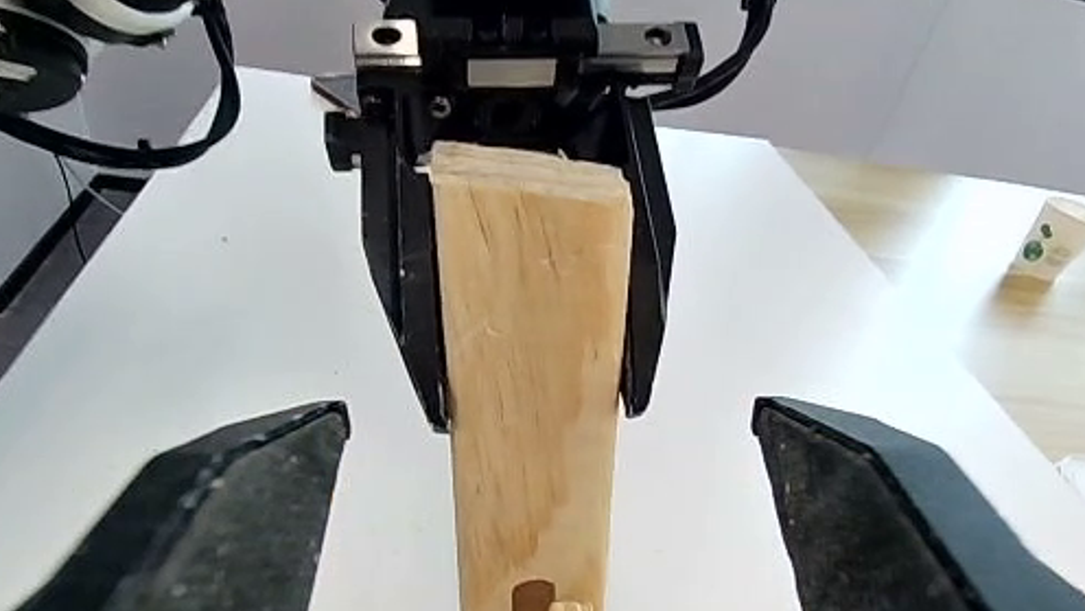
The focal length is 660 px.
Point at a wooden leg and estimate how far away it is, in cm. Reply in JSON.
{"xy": [530, 222], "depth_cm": 10.9}
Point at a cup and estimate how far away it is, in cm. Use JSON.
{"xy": [1068, 226], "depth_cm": 65.8}
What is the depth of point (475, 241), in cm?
11.1
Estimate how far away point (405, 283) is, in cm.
14.3
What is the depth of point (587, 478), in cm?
13.6
